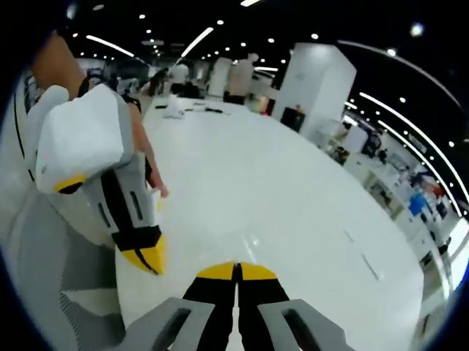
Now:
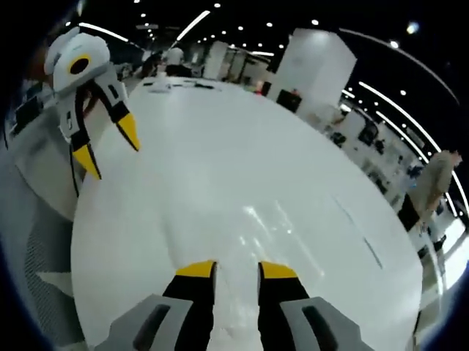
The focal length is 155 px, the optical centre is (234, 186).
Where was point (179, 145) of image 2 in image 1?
[199, 177]
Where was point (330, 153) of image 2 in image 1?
[332, 174]
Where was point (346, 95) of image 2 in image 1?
[349, 106]
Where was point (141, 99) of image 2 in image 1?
[157, 126]
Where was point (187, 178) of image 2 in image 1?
[211, 209]
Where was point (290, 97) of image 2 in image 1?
[294, 114]
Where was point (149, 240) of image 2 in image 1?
[187, 262]
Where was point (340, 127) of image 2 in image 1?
[343, 142]
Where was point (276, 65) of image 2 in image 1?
[280, 81]
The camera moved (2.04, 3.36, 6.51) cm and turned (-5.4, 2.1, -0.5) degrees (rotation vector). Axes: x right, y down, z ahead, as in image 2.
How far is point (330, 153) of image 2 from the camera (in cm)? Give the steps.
Same point in image 1: (332, 174)
Lens distortion: too large to triangulate
Estimated depth: about 66.3 cm
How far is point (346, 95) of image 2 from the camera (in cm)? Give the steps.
Same point in image 1: (349, 106)
Lens distortion: too large to triangulate
Estimated depth: about 325.9 cm
